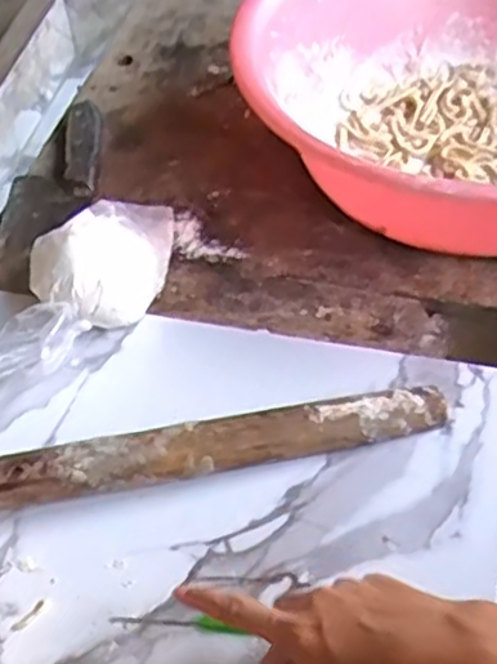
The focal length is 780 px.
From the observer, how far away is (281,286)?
2.153ft

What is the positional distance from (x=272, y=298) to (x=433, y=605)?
1.131 feet

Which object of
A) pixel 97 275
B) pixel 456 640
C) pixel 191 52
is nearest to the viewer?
pixel 456 640

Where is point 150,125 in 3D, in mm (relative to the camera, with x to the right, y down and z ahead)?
(-95, -197, 817)

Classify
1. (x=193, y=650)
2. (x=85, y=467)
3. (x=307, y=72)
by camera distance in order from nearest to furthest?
(x=193, y=650) → (x=85, y=467) → (x=307, y=72)

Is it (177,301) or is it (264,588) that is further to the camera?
(177,301)

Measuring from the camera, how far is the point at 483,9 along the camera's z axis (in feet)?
2.696

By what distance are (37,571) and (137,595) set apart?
0.066 m

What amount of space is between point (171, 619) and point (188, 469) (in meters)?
0.098

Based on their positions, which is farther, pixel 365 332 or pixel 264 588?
pixel 365 332

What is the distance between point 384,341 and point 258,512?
184 millimetres

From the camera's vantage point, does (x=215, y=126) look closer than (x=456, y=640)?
No

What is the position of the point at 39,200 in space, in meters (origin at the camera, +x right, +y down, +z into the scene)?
(-0.184, -0.112, 0.731)

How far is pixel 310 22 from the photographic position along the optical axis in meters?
0.768

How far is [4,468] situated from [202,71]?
53.9cm

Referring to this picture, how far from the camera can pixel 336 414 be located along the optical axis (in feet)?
1.691

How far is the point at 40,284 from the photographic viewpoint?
23.17 inches

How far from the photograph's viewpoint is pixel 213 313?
0.635m

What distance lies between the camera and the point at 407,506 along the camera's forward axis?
0.493 meters

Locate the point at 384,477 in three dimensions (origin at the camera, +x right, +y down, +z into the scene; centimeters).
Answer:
(9.1, 9.7, 50.9)

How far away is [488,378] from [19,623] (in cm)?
36.1

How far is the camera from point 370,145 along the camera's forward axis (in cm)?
75.8

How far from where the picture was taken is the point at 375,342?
0.610 m
